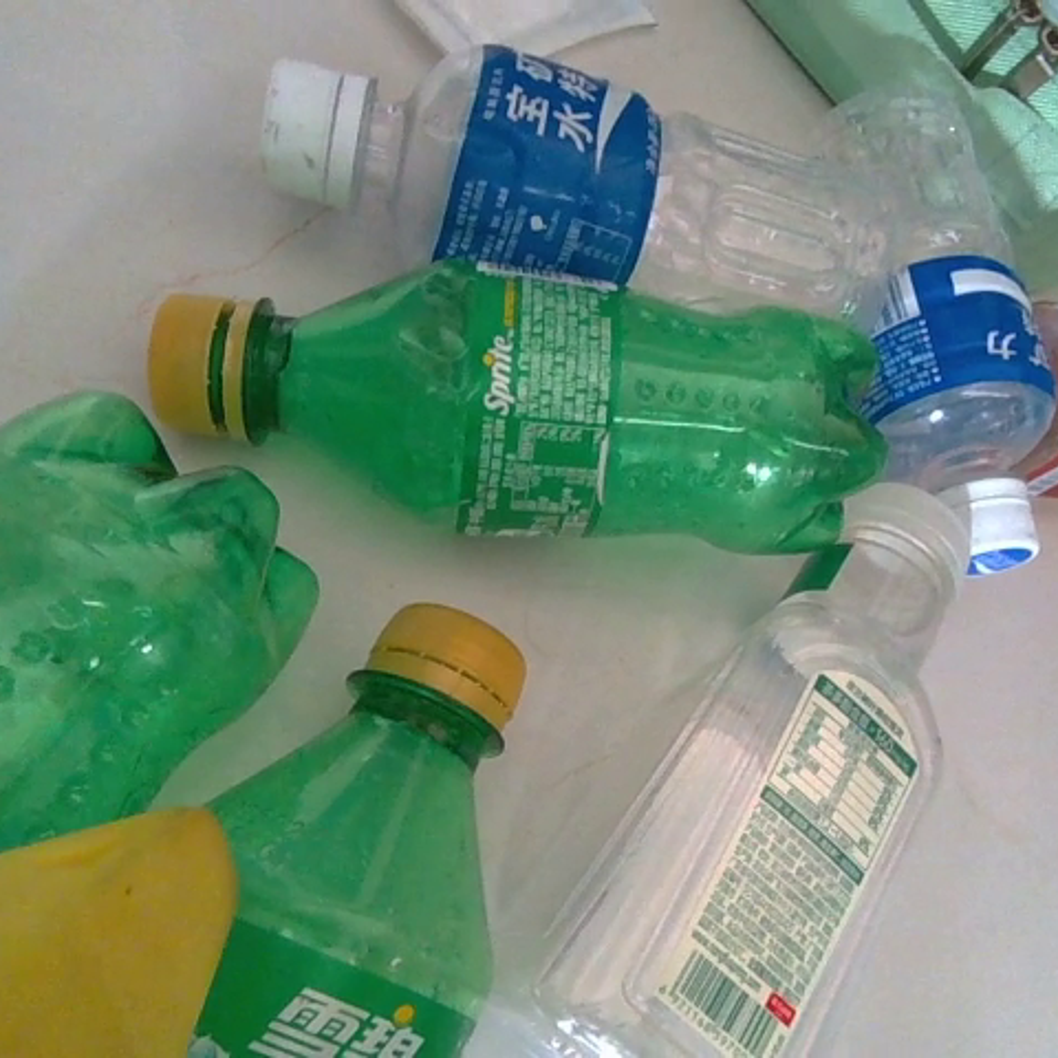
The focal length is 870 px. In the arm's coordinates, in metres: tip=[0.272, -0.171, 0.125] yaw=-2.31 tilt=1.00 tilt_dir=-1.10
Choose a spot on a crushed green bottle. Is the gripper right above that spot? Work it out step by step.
Crushed green bottle: at (124, 605)
Going straight down, the gripper lands at: (468, 890)
Gap right in the image ≈ -0.061 m
Gap up in the image ≈ 0.039 m
Image right, in the arm's axes = (cos(yaw), sin(yaw)) = (cos(-2.31), sin(-2.31)) = (-0.674, -0.739)
Image up, in the arm's axes = (-sin(yaw), cos(yaw)) = (0.739, -0.674)
Move = gap right · image right + gap up · image up = -0.061 · (-0.674, -0.739) + 0.039 · (0.739, -0.674) = (0.070, 0.019) m
Goal = tip + move = (0.272, -0.171) + (0.070, 0.019) = (0.342, -0.152) m
Length of the move = √(0.070² + 0.019²) = 0.073 m
Lined up (within 0.02 m)? 0.073 ≥ 0.02, so no
